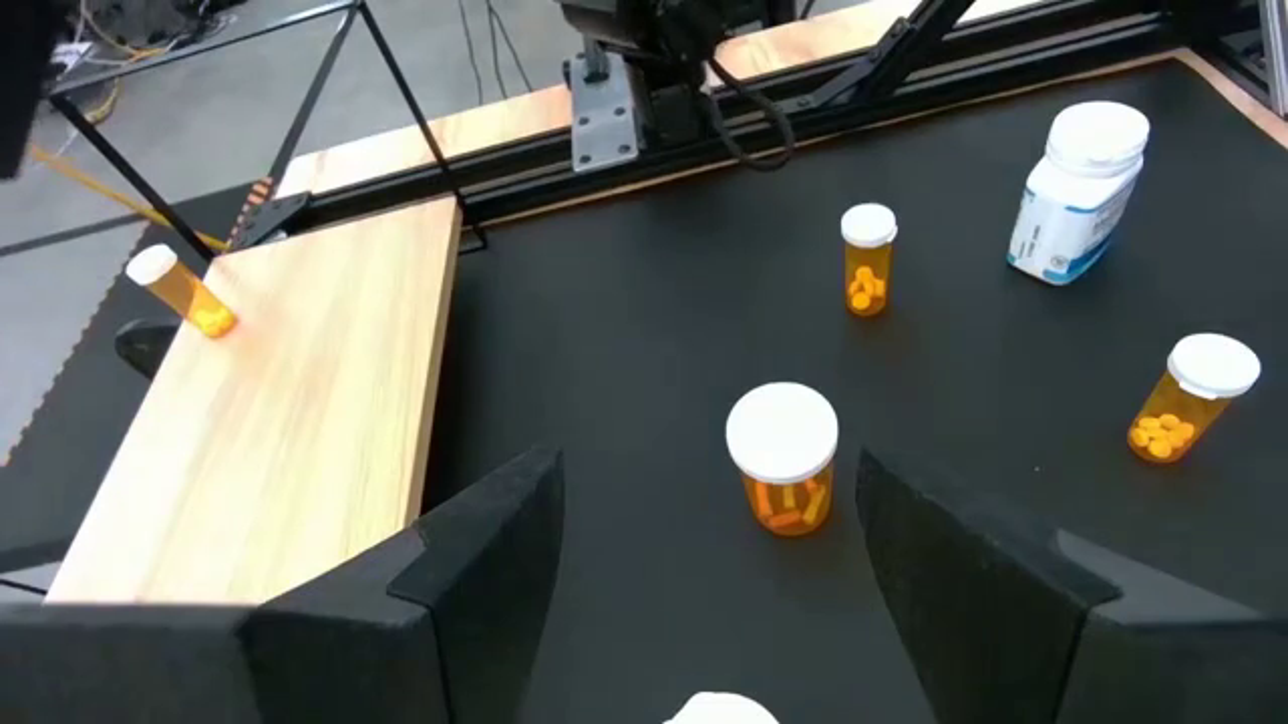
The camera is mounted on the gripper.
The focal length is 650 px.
For the white cap at pixel (779, 429) versus the white bottle at pixel (1083, 173), closer to the camera is the white cap.
The white bottle at pixel (1083, 173) is approximately 46 millimetres in width.
The physical width of the white cap at pixel (779, 429) comes out to 44 millimetres.
